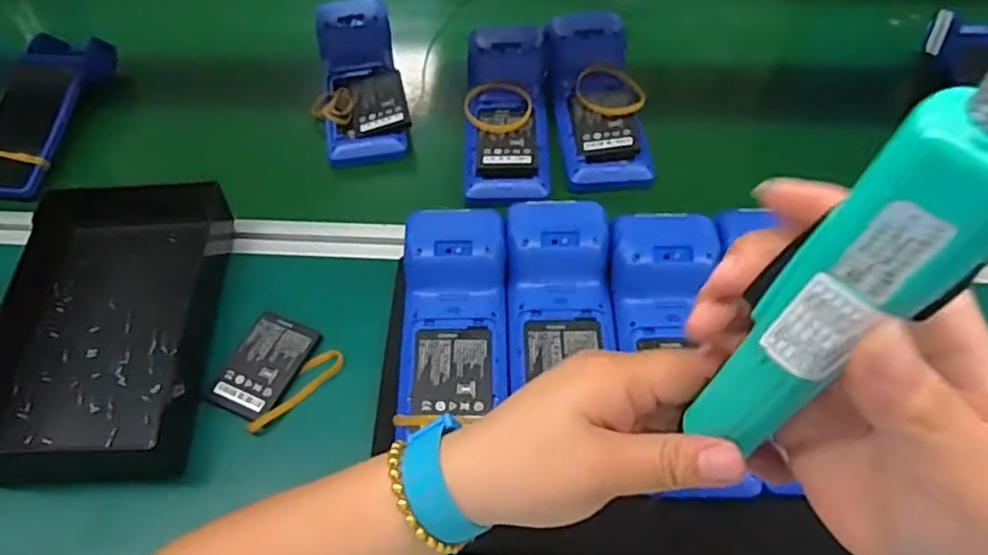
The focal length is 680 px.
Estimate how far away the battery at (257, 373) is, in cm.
54.8
